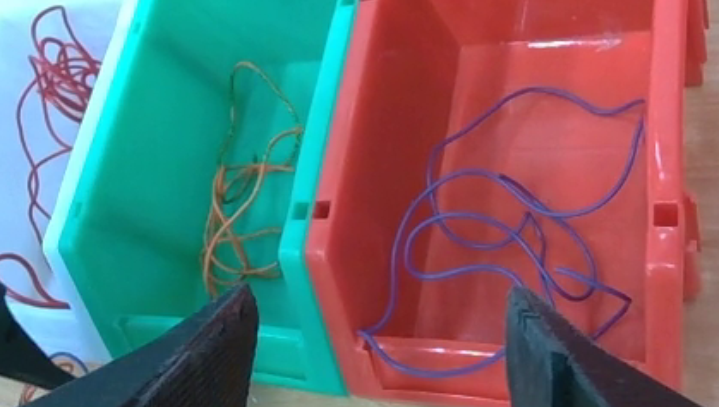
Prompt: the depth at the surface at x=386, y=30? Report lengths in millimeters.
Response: 285 millimeters from the camera.

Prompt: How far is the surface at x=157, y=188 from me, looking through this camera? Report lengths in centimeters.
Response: I'd estimate 34.8 centimeters.

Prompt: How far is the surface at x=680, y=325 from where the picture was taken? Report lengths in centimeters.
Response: It's 20.4 centimeters away.

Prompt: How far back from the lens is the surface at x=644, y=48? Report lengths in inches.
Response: Roughly 12.0 inches from the viewpoint.

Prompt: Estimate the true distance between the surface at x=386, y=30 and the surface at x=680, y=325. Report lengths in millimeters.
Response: Best guess: 153 millimeters.

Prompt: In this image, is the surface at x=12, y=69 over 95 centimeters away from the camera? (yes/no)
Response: no

